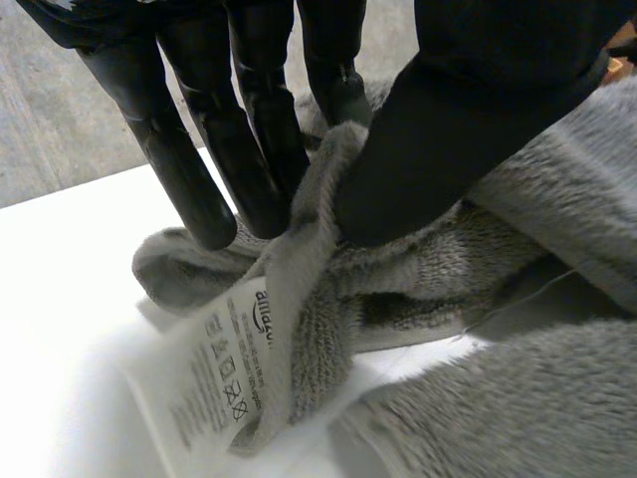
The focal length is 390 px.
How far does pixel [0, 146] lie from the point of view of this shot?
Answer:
around 0.470 m
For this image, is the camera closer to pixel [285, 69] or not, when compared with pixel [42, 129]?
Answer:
nope
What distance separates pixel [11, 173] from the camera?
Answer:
around 0.482 m
